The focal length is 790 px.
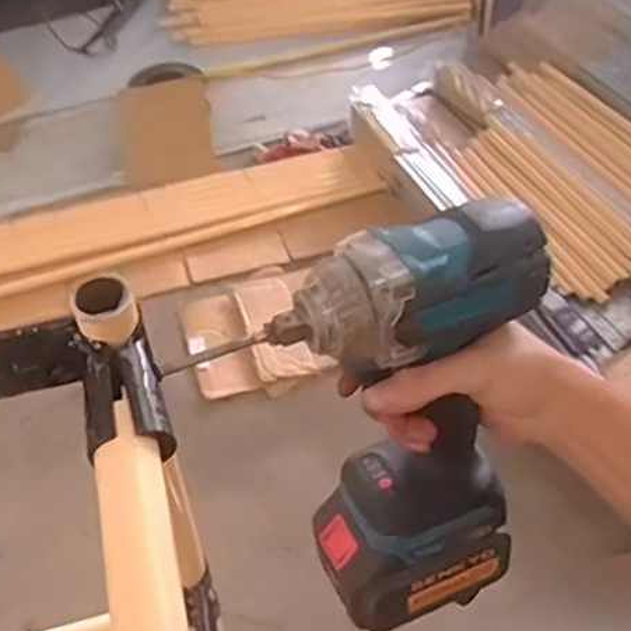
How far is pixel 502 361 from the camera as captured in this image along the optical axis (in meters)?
0.421

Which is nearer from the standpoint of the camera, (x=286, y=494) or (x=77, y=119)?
(x=286, y=494)

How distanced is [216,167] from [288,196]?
0.220 m

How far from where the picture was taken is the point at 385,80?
251.8cm

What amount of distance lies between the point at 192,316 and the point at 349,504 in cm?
147.8

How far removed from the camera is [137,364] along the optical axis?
1.182 feet

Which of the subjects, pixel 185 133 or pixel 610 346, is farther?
pixel 185 133

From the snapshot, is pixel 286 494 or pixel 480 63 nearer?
pixel 286 494

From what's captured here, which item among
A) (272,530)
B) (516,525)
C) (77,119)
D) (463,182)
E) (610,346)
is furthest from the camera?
(77,119)

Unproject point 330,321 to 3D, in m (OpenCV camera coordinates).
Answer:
(0.007, 0.003, 0.377)

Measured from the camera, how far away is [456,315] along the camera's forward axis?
388mm

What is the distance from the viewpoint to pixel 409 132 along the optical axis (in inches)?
82.66

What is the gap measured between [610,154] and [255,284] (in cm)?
99.6

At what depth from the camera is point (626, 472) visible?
0.445m

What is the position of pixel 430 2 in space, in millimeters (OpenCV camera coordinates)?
(386, -1055, 2638)

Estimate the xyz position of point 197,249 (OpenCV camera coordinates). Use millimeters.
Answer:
(-304, -170, 2026)

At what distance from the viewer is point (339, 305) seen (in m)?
0.374

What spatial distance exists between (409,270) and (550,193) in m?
1.779

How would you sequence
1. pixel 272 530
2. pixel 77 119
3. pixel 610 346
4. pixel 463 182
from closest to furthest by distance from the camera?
pixel 272 530 < pixel 610 346 < pixel 463 182 < pixel 77 119

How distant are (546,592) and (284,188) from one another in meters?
1.321

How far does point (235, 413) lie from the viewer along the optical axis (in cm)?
158.3

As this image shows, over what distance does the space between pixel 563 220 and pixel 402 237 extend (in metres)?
1.667

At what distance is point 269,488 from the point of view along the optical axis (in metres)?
1.550
